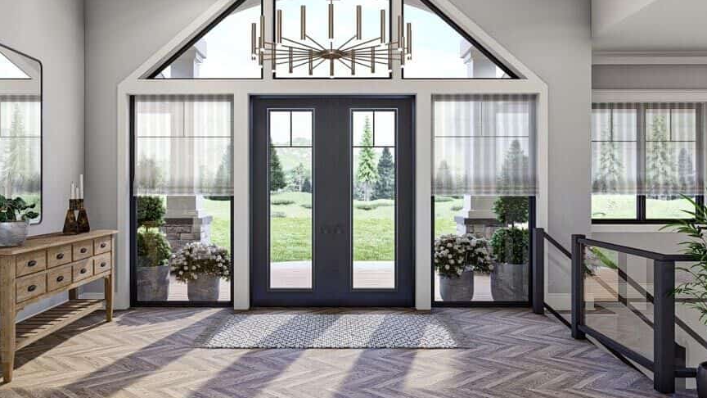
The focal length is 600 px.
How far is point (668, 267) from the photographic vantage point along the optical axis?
3882 millimetres

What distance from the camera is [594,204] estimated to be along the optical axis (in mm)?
7156

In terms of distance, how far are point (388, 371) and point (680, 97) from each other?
5.20 meters

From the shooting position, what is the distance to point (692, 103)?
286 inches

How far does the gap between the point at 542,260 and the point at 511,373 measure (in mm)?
2054

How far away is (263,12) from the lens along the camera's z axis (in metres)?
6.08

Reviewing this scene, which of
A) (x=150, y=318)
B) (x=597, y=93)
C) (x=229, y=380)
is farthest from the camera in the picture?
(x=597, y=93)

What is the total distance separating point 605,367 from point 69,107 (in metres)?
5.18

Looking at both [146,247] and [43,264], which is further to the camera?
[146,247]

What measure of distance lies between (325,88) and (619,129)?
3.55 m

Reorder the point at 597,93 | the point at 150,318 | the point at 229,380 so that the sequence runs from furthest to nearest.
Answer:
the point at 597,93, the point at 150,318, the point at 229,380

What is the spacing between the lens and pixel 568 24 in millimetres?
6238

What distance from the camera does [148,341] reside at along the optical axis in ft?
16.3

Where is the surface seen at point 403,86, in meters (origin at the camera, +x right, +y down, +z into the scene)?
(0.50, -1.15, 6.18)

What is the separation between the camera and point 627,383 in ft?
13.4

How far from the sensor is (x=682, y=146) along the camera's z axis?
23.7 feet

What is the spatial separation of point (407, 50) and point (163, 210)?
3.22m

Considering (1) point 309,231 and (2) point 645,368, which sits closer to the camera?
(2) point 645,368

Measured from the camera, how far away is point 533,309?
623cm

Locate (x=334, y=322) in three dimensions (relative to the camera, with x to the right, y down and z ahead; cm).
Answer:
(-18, 115, 568)

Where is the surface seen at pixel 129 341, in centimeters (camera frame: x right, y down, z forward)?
(-185, 118, 497)

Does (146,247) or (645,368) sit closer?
(645,368)

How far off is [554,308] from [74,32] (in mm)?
5579
